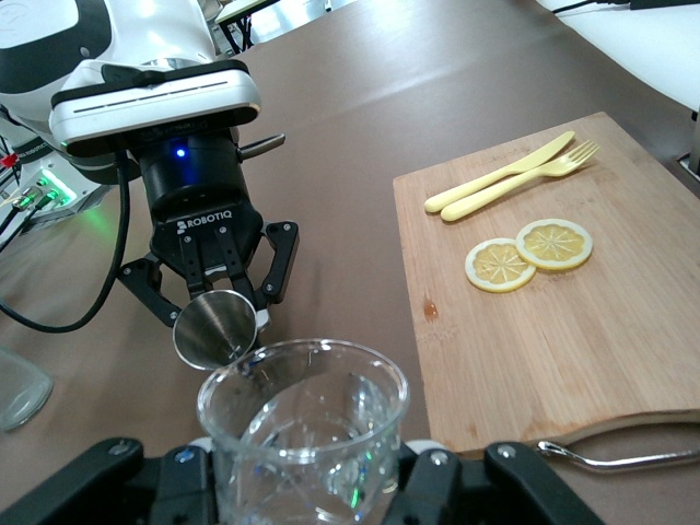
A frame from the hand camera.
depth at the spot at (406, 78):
74.9 cm
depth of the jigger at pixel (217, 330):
27.7 cm
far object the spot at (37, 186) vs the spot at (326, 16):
The spot at (326, 16)
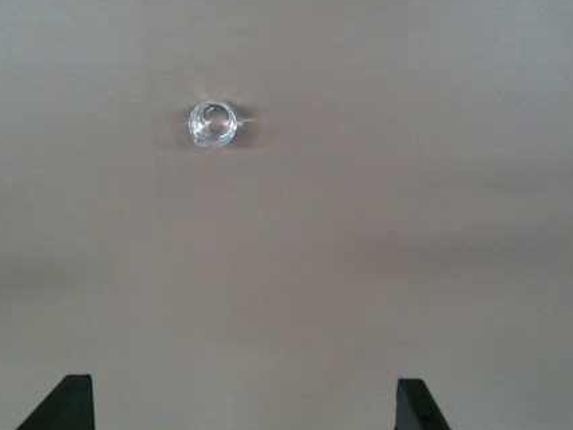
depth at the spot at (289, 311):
66.3 cm
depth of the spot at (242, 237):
63.3 cm
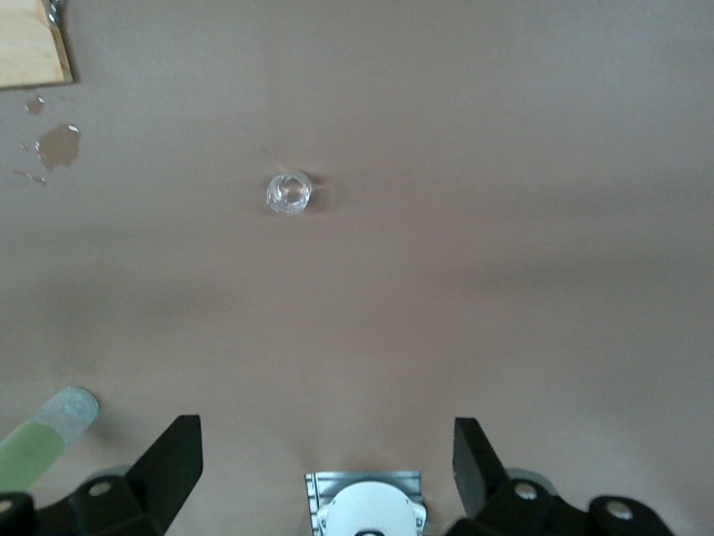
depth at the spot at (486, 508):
10.3 cm
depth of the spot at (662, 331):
62.4 cm
